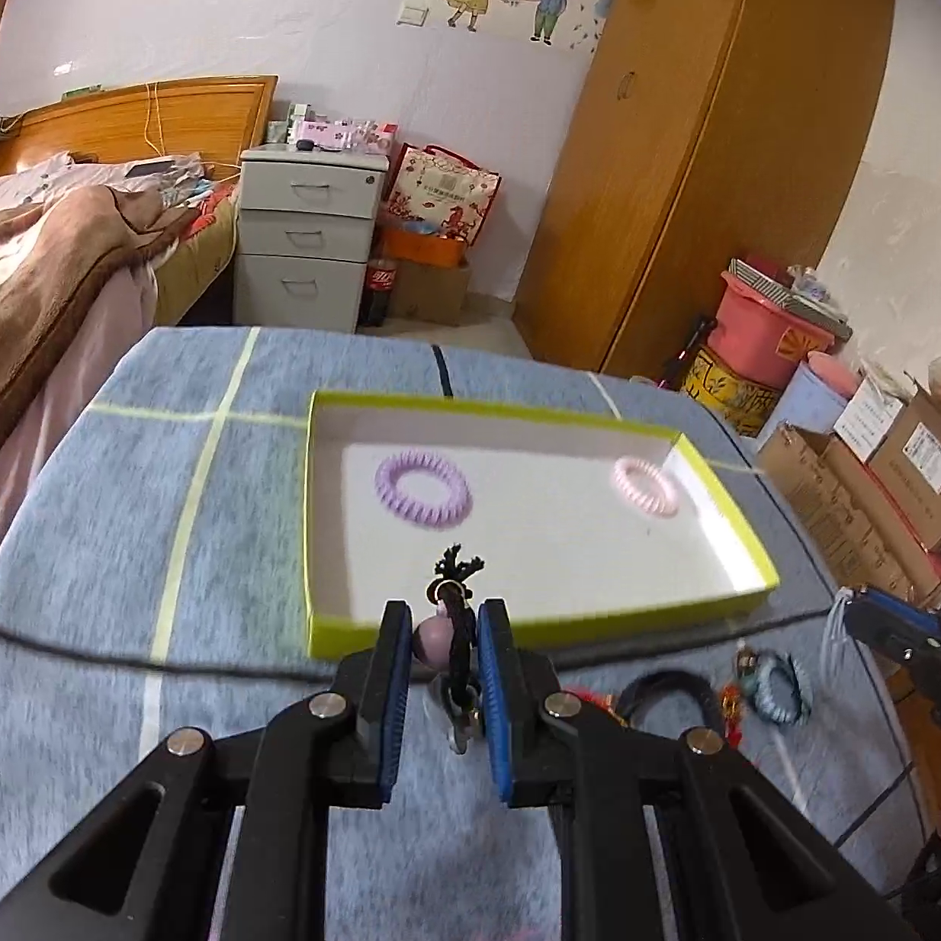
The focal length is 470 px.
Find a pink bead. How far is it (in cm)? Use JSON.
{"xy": [434, 634], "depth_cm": 12.0}
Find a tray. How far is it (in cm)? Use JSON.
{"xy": [578, 566], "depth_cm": 25.2}
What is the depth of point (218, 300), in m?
1.248
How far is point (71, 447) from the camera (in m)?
0.218
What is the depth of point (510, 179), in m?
1.435
